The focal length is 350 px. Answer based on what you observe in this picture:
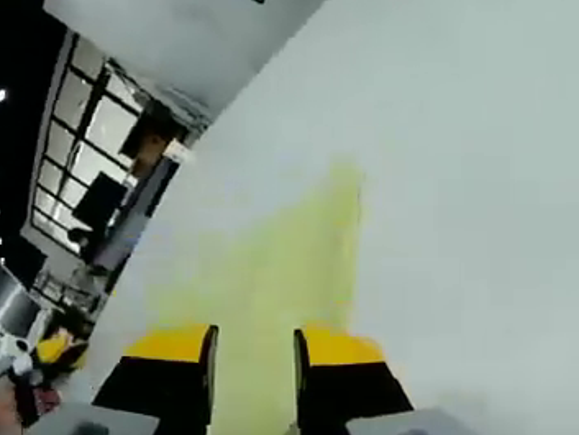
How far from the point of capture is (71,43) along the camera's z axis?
10.161ft

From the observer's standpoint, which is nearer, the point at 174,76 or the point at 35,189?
the point at 174,76

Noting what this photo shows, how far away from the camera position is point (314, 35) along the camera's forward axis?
0.698 metres

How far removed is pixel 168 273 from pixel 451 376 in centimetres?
49.5

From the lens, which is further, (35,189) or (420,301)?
(35,189)

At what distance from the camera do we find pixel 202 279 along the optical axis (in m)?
0.401

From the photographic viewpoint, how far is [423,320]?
0.151 m

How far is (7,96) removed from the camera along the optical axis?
287.8 cm

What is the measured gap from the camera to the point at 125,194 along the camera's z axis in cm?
313.0

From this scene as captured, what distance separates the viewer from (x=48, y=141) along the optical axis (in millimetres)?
4290

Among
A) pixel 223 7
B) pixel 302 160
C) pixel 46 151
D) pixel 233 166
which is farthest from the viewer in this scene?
pixel 46 151

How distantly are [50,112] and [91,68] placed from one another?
1144 mm

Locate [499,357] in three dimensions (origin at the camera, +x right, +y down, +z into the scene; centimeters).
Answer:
(8.2, 5.6, 11.0)

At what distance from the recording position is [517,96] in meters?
0.162

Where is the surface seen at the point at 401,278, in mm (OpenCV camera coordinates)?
(60, 33, 177)

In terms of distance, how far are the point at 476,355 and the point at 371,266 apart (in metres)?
0.091

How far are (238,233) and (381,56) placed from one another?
0.258 m

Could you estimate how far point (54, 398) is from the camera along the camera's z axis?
35.3 cm

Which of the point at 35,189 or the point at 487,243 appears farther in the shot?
the point at 35,189

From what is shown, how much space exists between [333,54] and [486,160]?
0.397 meters

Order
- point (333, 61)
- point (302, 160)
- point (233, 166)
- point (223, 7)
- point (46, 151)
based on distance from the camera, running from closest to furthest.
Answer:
point (302, 160)
point (333, 61)
point (233, 166)
point (223, 7)
point (46, 151)

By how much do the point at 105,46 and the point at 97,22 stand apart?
242 mm

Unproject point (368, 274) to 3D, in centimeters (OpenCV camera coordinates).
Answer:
(4.6, 3.4, 19.9)
